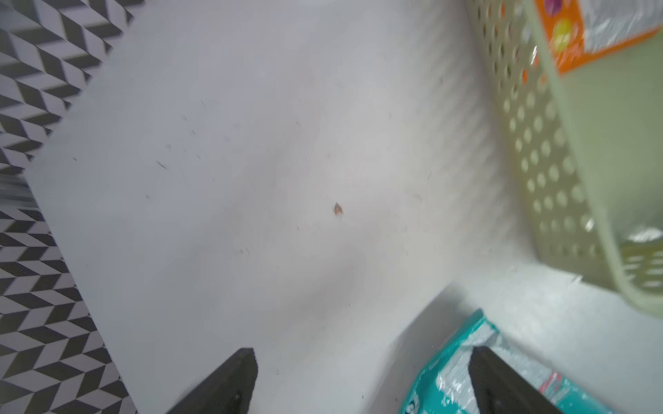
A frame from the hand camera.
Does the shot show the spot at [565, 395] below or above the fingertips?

The spot at [565, 395] appears below the fingertips in the shot.

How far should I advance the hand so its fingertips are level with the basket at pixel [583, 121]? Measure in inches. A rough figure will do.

To be level with the basket at pixel [583, 121], the gripper must still advance 5 in.

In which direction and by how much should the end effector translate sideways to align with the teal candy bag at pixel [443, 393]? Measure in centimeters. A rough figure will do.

Measured sideways from the fingers, the position of the teal candy bag at pixel [443, 393] is 7 cm to the right.

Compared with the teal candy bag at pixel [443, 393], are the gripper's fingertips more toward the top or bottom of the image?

The gripper's fingertips are nearer the top of the image than the teal candy bag at pixel [443, 393].

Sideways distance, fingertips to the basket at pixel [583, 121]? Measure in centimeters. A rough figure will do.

Lining my fingers up with the basket at pixel [583, 121] takes a sideways move of 18 cm to the right.

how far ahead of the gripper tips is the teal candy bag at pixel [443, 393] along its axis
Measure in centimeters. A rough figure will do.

Projected onto the approach axis, the distance from the fingertips to the teal candy bag at pixel [443, 393] comes to 4 cm.

